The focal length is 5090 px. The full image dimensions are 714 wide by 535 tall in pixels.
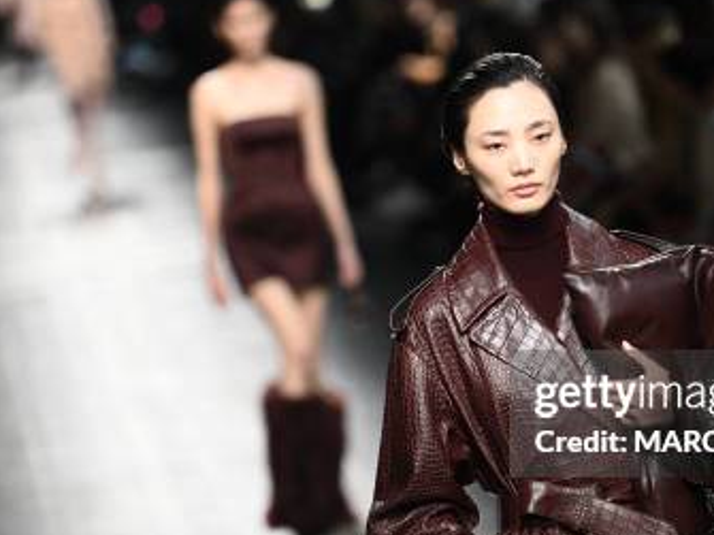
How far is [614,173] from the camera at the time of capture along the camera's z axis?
58.5ft

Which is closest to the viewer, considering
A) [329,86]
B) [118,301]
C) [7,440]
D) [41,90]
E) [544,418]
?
[544,418]

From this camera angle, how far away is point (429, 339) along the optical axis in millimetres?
7121

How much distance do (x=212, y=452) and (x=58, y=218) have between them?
33.9ft

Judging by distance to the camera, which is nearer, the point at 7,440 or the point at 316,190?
the point at 316,190

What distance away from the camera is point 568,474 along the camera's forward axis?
6.99 metres

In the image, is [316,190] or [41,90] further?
[41,90]

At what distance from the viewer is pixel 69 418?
1830cm

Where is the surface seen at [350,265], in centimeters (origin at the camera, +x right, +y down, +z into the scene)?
(-2, -1, 1483)

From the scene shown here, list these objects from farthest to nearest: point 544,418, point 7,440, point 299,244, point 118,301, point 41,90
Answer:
point 41,90 → point 118,301 → point 7,440 → point 299,244 → point 544,418

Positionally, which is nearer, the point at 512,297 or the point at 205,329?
the point at 512,297

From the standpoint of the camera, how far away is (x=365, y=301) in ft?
49.0

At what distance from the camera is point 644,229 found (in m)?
17.2

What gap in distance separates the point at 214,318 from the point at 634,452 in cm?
1420

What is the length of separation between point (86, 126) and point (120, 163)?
132 inches

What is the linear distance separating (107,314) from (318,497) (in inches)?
280

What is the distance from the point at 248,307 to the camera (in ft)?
70.3

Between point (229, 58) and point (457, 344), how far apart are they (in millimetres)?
8580

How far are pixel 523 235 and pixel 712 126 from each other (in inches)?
381

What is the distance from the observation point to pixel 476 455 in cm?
721

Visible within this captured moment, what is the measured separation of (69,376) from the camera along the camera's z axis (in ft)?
64.6

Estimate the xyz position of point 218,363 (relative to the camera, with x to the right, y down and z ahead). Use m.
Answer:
(-0.53, 0.37, 19.49)

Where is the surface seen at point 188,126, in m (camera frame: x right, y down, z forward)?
(-1.09, -0.91, 32.95)
